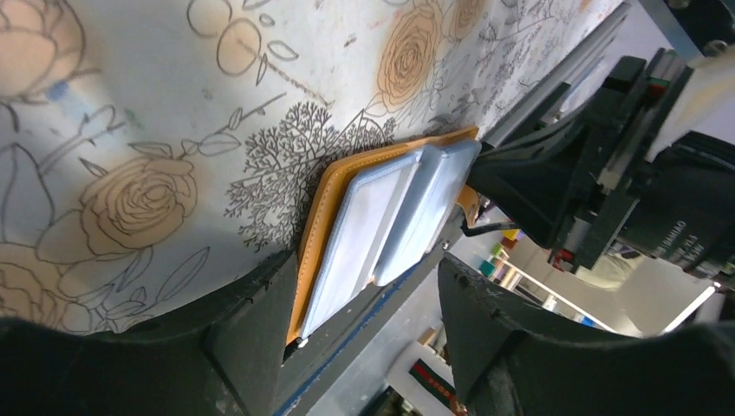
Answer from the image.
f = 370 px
1. Is the point at column 35, row 201 nearer the camera than the point at column 148, row 279 is? Return a boolean.
True
2. Is the point at column 344, row 335 nearer the camera than the point at column 142, row 111 is? Return a boolean.
False
3. Is the point at column 350, row 115 nearer the camera than the point at column 450, row 32 is? Return a boolean.
True
4. Say the depth of the point at column 653, row 185. Answer in centimetres. Tell me briefly.
Roughly 15.8 centimeters from the viewpoint.
5. Find the distance between the point at column 142, row 111 and the point at column 450, row 32. Answer in centimetres. Tell me briefly.
Straight line: 12.8 centimeters.
6. Quick check: how far is the point at column 148, row 279 from the point at column 344, row 335 (centimetres)? Tell me briefly.
approx 19.2 centimeters
